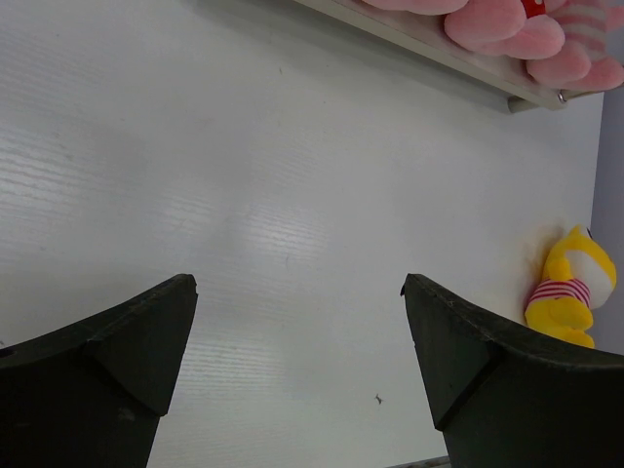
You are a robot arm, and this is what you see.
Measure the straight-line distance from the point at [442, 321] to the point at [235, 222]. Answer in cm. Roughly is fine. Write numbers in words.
Twenty-one centimetres.
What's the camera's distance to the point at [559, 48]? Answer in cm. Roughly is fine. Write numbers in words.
Thirty-one centimetres.
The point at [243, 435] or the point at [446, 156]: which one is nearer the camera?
The point at [243, 435].
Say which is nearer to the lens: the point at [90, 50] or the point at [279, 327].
The point at [90, 50].
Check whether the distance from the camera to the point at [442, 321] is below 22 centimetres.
Yes.
